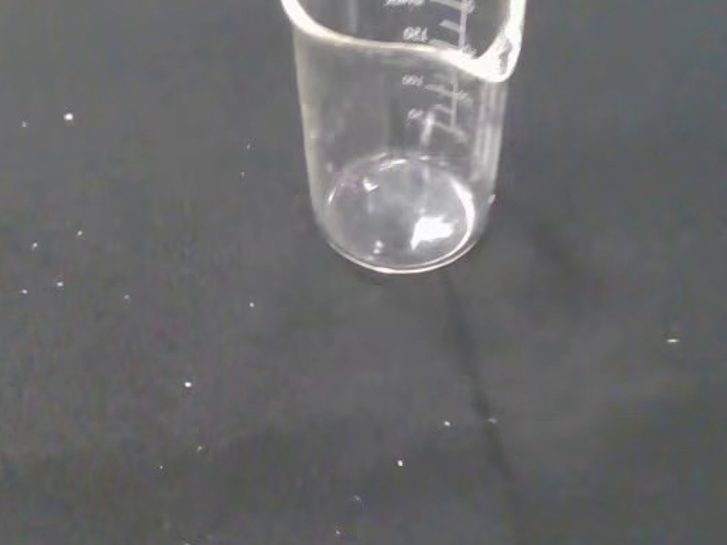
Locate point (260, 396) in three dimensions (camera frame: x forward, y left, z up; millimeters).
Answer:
(266, 32, -38)

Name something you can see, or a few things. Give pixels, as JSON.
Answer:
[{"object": "beaker", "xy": [403, 98]}]

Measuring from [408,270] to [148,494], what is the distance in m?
0.111

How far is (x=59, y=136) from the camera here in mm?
339

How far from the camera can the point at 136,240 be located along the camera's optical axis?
0.305m

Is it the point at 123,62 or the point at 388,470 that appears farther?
the point at 123,62

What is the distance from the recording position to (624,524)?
241mm

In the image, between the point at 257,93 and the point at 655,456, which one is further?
the point at 257,93

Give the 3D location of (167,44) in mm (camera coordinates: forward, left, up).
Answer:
(373, 85, 99)

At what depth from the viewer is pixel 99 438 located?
257 millimetres

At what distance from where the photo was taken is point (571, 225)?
30.9 centimetres

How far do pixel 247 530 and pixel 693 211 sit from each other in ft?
0.622

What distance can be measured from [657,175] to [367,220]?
114 millimetres

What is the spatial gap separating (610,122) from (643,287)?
8.0 cm

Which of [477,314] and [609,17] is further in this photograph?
[609,17]

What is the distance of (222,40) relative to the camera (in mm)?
374

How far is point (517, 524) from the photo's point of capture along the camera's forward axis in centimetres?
24.1

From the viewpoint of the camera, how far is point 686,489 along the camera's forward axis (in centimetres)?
24.7
